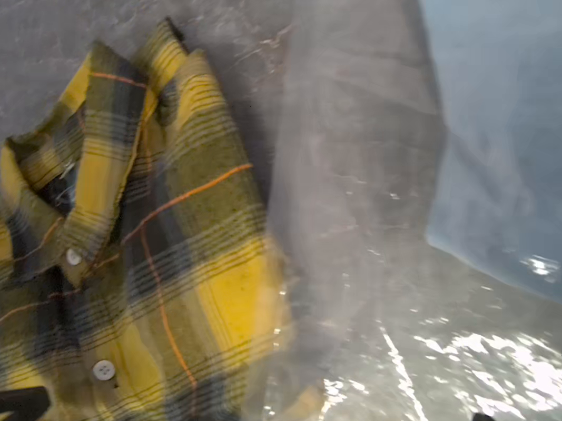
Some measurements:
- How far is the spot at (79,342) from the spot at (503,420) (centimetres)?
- 26 cm
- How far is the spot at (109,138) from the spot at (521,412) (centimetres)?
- 27 cm
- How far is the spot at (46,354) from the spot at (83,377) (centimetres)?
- 4 cm
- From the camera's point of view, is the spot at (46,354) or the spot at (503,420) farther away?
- the spot at (46,354)
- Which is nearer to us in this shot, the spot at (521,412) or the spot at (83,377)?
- the spot at (521,412)
